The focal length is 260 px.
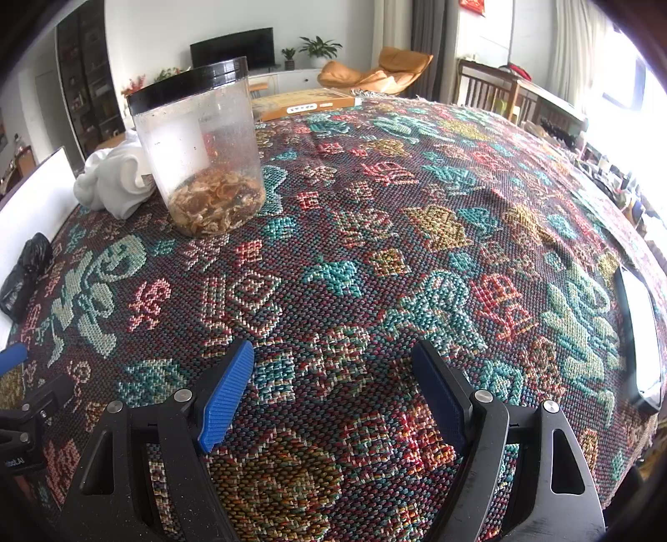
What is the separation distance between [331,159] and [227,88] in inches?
6.11

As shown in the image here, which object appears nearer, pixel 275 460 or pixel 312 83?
pixel 275 460

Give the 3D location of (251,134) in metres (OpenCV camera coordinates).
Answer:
(-0.058, -0.105, 0.164)

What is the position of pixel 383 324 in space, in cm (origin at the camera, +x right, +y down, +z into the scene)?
(2.9, 2.6, 13.6)

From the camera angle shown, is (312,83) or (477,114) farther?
(312,83)

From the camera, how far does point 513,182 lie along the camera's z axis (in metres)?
0.251

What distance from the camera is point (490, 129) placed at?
400 mm

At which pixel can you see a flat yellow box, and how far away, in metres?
(304,104), 0.384 metres

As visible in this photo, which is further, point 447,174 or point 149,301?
point 447,174

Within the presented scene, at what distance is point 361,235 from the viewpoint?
180 millimetres

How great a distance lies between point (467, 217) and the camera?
0.195 m

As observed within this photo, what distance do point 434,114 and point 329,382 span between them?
21.48 inches

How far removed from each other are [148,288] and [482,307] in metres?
0.227

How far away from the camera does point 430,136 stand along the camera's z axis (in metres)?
0.321

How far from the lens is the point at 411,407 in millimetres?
106

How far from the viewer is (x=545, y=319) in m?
0.129

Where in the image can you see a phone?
(640, 338)

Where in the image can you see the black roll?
(25,279)

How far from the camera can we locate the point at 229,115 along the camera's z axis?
0.438 feet

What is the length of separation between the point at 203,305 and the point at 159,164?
0.331 feet
